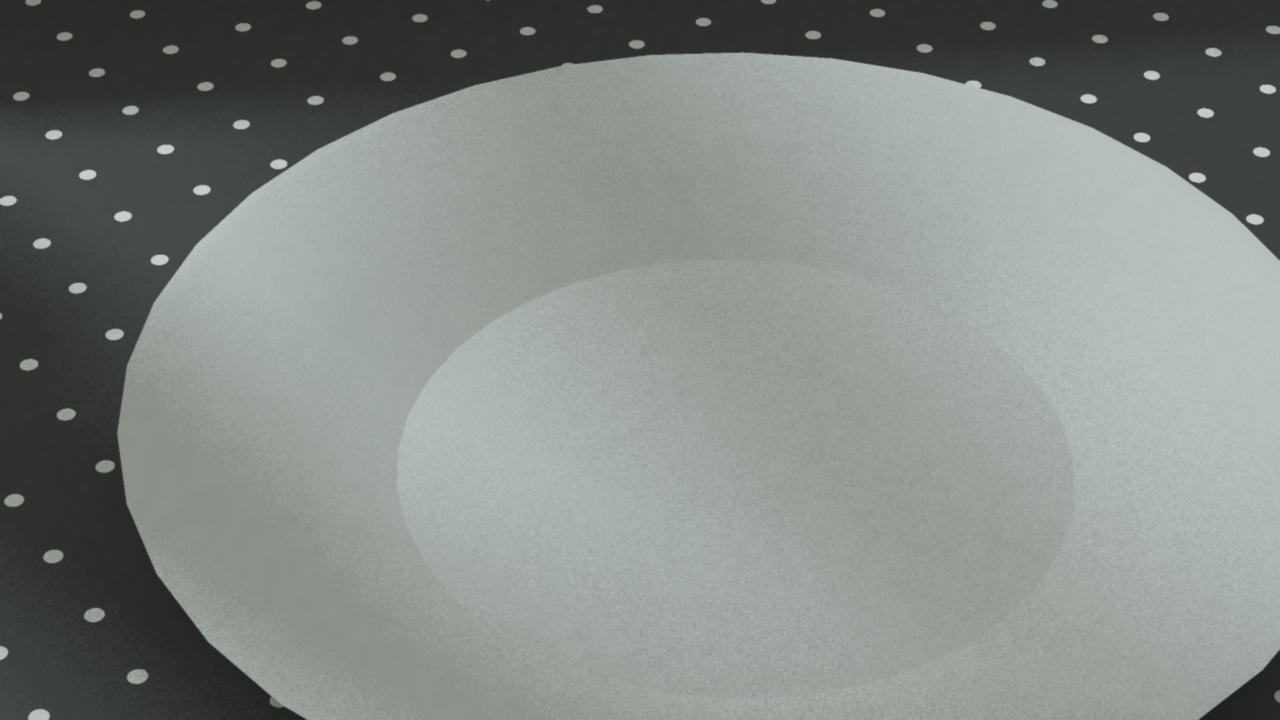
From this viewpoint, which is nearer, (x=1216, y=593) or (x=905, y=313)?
(x=1216, y=593)

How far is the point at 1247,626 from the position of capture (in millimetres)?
347

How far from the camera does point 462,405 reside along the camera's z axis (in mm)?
401

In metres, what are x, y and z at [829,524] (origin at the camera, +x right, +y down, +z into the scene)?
(0.025, 0.022, 0.381)

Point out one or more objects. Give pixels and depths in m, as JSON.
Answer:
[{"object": "plate", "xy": [720, 410], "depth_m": 0.400}]

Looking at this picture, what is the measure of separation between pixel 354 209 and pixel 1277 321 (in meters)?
0.133

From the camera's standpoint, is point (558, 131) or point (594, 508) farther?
point (558, 131)

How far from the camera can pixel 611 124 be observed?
43.8 cm

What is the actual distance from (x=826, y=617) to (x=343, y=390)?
0.077 metres

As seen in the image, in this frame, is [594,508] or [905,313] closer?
[594,508]

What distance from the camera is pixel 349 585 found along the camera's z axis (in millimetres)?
362

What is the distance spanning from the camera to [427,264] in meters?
0.418

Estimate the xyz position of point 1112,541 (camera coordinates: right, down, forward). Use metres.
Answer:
(0.062, 0.024, 0.374)

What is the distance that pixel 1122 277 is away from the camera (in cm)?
41.1

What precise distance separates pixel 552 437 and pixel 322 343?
0.035 meters

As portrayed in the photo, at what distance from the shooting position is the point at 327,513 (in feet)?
1.232

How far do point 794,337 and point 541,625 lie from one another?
69mm

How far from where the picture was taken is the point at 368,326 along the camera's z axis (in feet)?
1.335
